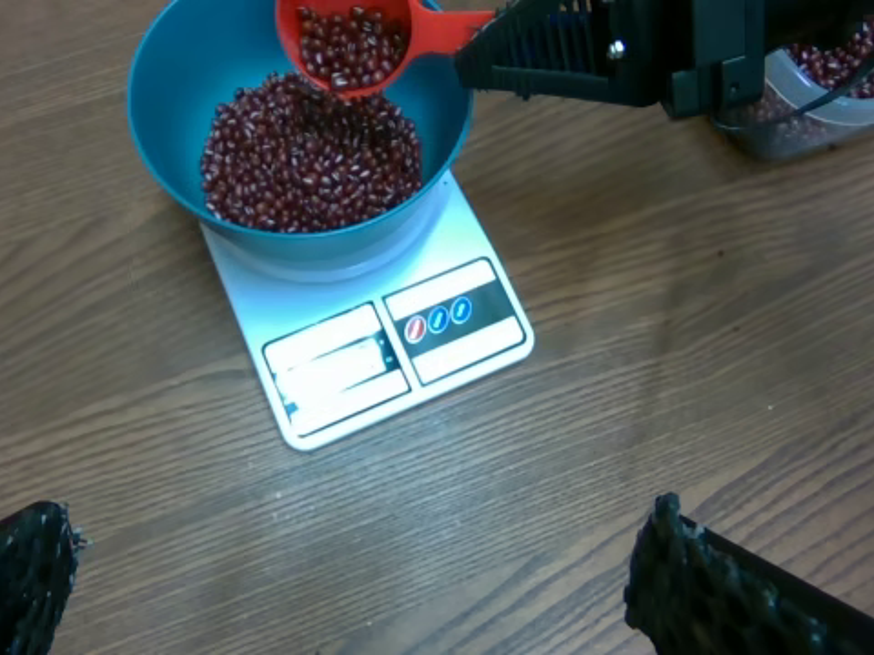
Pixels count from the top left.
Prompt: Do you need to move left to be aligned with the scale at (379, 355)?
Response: no

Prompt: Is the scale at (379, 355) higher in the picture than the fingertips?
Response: yes

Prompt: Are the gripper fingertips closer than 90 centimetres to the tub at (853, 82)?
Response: yes

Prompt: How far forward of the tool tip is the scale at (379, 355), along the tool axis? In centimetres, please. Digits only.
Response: 21.7

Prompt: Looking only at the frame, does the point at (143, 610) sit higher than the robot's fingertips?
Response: no

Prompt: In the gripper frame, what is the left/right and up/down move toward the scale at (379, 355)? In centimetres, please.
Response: right 1.0, down 8.5

